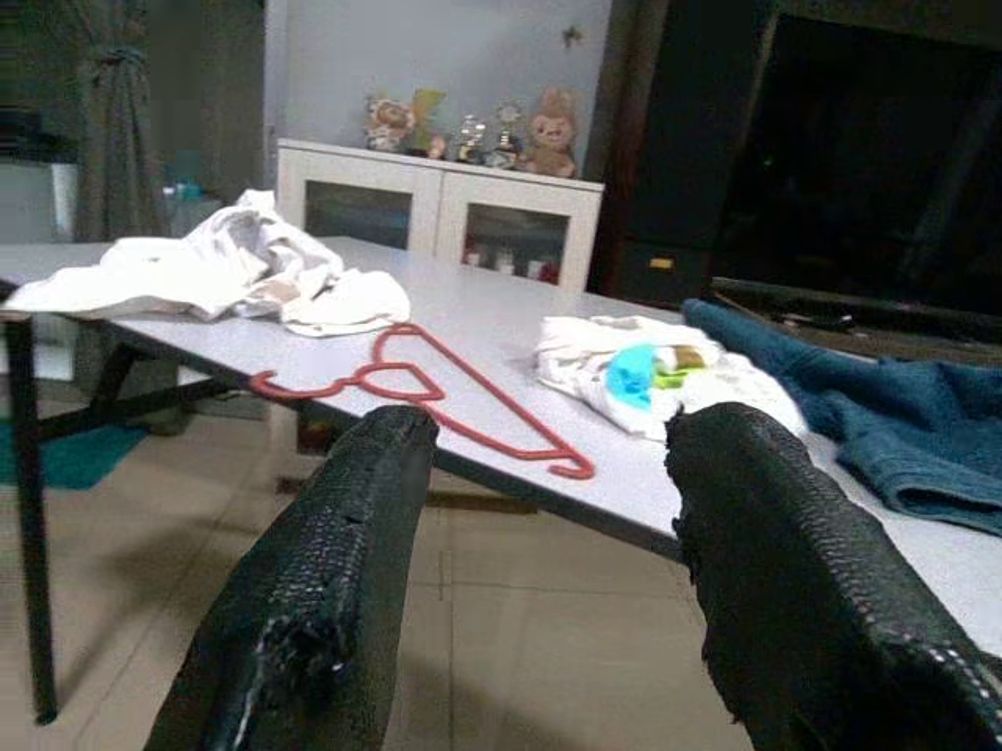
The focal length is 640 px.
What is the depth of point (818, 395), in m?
0.589
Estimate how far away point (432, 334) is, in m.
0.713
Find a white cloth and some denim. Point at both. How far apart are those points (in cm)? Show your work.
White cloth: pixel (575, 351), depth: about 60.3 cm
Denim: pixel (913, 426), depth: about 56.1 cm
Difference in the image plane: about 30.4 cm
Depth difference = 60.3 - 56.1 = 4.2 cm
Total distance = sqrt(difference in the image plane^2 + depth difference^2) = sqrt(30.4^2 + 4.2^2) = 30.7 cm
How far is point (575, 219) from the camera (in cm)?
156.1
